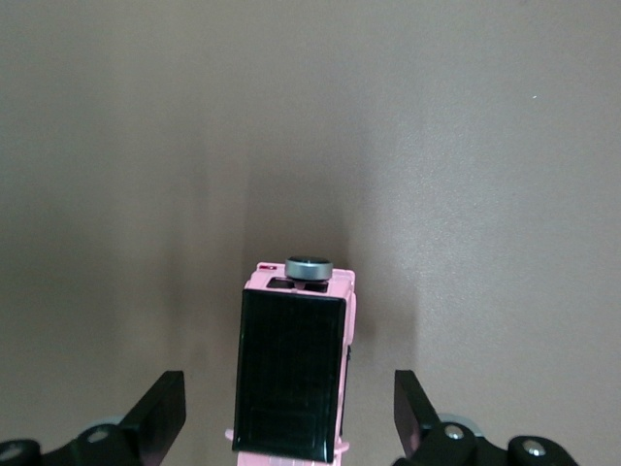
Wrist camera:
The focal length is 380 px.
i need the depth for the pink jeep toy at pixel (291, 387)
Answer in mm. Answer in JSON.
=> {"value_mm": 144}
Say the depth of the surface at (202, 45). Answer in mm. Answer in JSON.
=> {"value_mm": 199}
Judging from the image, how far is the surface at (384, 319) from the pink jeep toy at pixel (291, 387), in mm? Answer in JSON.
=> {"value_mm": 75}
